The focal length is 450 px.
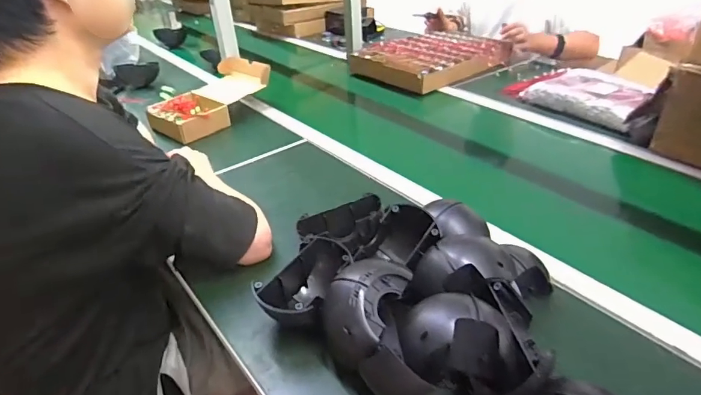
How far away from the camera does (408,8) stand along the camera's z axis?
1.91 metres

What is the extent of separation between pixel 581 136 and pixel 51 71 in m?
1.06

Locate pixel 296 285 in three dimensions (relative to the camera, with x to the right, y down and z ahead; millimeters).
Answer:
(-72, 118, 597)

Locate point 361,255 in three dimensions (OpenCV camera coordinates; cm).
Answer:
(1.5, 7.9, 61.1)

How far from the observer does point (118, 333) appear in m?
0.69

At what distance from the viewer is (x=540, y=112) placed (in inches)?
45.09

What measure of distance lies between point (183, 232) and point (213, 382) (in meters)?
0.33

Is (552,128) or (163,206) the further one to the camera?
(552,128)

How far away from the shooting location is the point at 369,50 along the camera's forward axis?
139.5cm

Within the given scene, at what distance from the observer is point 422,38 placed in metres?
1.52

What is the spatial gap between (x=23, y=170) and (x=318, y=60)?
1.30 m

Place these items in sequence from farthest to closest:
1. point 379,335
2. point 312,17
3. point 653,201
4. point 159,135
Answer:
point 312,17, point 159,135, point 653,201, point 379,335

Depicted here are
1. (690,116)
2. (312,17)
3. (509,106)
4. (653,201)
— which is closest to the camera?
(690,116)

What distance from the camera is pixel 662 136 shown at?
2.995 ft

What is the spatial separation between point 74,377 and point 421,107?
39.01 inches

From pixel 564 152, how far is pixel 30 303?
46.93 inches

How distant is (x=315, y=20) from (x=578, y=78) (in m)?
1.04

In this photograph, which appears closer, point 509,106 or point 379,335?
point 379,335

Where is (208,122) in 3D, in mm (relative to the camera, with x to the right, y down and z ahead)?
(-334, -177, 1055)

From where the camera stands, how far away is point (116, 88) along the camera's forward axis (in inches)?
54.33

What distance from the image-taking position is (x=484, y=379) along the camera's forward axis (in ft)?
1.47

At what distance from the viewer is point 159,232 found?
59.1 cm

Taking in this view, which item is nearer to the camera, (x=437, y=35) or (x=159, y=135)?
(x=159, y=135)
